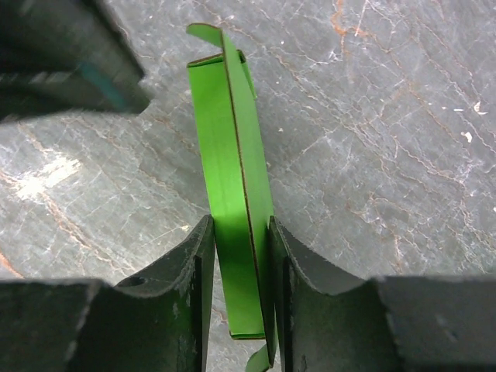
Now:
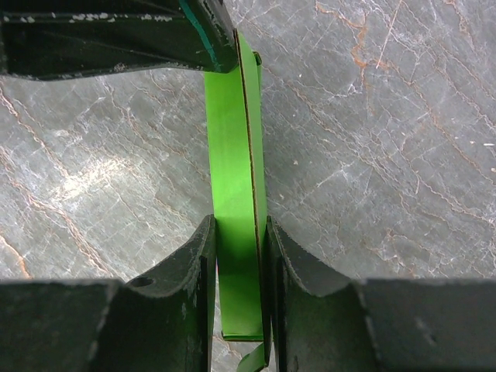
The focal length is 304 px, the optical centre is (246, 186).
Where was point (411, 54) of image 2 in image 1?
[388, 23]
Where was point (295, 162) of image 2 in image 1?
[280, 129]
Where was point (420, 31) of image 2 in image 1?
[395, 0]
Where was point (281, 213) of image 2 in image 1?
[269, 180]
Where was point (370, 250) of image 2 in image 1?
[355, 214]
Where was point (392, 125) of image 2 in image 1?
[371, 91]
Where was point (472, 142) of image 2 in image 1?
[444, 108]
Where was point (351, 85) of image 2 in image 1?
[332, 53]
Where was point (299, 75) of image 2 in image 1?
[281, 42]
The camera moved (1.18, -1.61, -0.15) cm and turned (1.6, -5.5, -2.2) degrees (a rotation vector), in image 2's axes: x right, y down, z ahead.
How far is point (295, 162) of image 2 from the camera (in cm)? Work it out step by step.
Same point in image 1: (280, 129)
Lens distortion: small
Without the rotation = (280, 129) rotated by (-1.6, 5.5, 2.2) degrees = (312, 139)
Disparity in y = 139 - 162 = -23 px
Pixels from centre = 139 - 186 = -47 px
Depth = (focal length × move down - pixels from centre × move ahead) / disparity = (304 × (-1.61) - (-47) × (-0.15)) / (-23) = (-489.44 - 7.05) / (-23) = -496.49 / (-23) = 21.6 cm
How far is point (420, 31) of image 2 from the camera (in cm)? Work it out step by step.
Same point in image 1: (395, 0)
Lens distortion: small
Without the rotation = (395, 0) rotated by (-1.6, 5.5, 2.2) degrees = (437, 8)
Disparity in y = 8 - 31 = -23 px
Pixels from centre = 8 - 186 = -178 px
Depth = (focal length × move down - pixels from centre × move ahead) / disparity = (304 × (-1.61) - (-178) × (-0.15)) / (-23) = (-489.44 - 26.7) / (-23) = -516.14 / (-23) = 22.4 cm
